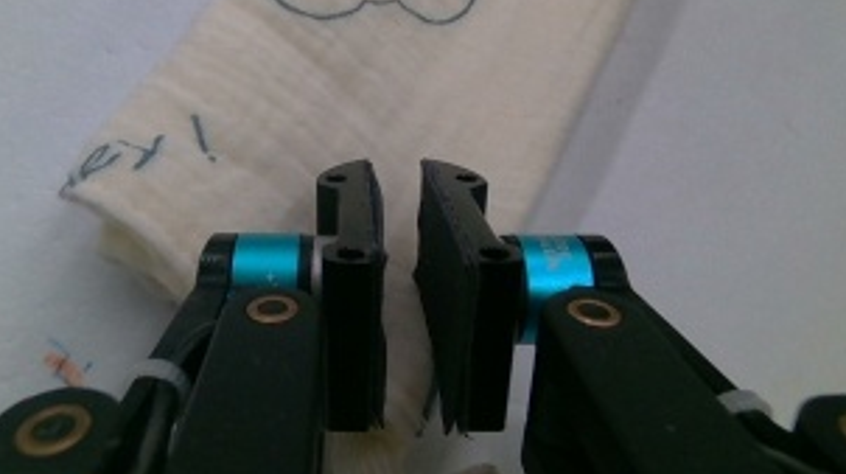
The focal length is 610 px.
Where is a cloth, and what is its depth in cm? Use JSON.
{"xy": [399, 43], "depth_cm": 12.5}
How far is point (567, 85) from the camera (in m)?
0.137
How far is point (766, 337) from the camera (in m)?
0.121
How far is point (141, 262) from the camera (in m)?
0.094
